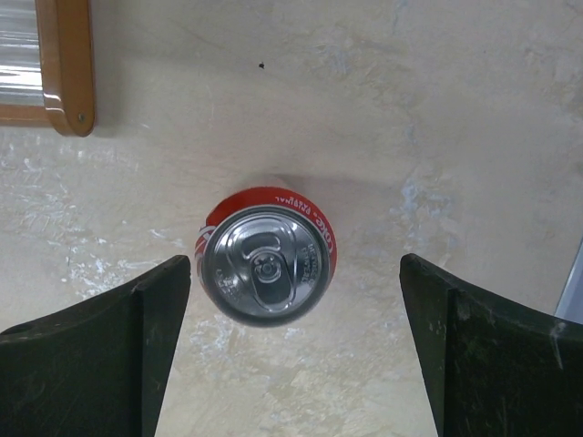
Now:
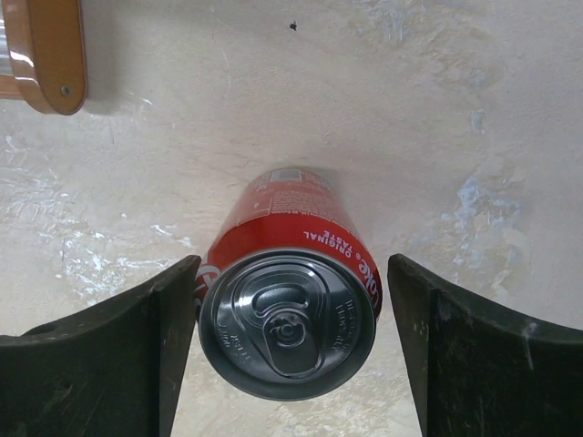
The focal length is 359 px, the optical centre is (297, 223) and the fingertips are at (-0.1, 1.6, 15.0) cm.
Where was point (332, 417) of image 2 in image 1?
[313, 400]
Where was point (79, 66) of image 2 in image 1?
[91, 100]
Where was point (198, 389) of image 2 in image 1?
[190, 381]
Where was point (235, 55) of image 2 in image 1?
[216, 88]
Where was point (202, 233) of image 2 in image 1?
[192, 234]
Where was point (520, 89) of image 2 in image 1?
[439, 108]
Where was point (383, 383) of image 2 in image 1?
[355, 364]
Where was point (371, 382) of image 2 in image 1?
[345, 363]
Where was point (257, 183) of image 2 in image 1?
[237, 189]
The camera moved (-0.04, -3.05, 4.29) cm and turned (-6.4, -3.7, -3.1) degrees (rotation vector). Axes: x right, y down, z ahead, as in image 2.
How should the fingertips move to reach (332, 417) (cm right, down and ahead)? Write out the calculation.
Match in image 1: (313, 400)
Lens distortion: small
With the camera's turn undone = (313, 400) rotated by (6.4, 3.7, 3.1) degrees = (327, 354)
Disparity in y = 354 − 417 = -63 px
Pixels from centre = 354 − 223 = 131 px
Depth = (focal length × move down − pixels from centre × move ahead) ÷ disparity = (359 × (-3.05) − 131 × 4.29) ÷ (-63) = (-1094.95 − 561.99) ÷ (-63) = -1656.94 ÷ (-63) = 26.3 cm
Right of the camera = (x − centre x) × depth ÷ focal length = (332 − 297) × 26.3 ÷ 359 = 2.6 cm
Down from the camera = (y − centre y) × depth ÷ focal length = (417 − 223) × 26.3 ÷ 359 = 14.2 cm
Offset = (right, down, depth) − fingertips = (2.6, 14.2, 26.3) − (-0.1, 1.6, 15.0) = (2.7, 12.6, 11.3) cm
Would closing now pinch that exact spot? no
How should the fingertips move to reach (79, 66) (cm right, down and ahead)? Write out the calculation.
Match in image 1: (91, 100)
Lens distortion: small
With the camera's turn undone = (91, 100) rotated by (6.4, 3.7, 3.1) degrees = (120, 48)
Disparity in x = 120 − 79 = 41 px
Pixels from centre = 120 − 297 = -177 px
Depth = (focal length × move right − pixels from centre × move ahead) ÷ disparity = (359 × (-0.04) − (-177) × 4.29) ÷ 41 = (-14.36 − (-759.33)) ÷ 41 = 744.97 ÷ 41 = 18.2 cm
Right of the camera ≈ -11.2 cm
Down from the camera ≈ -8.1 cm
Offset = (right, down, depth) − fingertips = (-11.2, -8.1, 18.2) − (-0.1, 1.6, 15.0) = (-11.1, -9.7, 3.2) cm
Would closing now pinch that exact spot? no
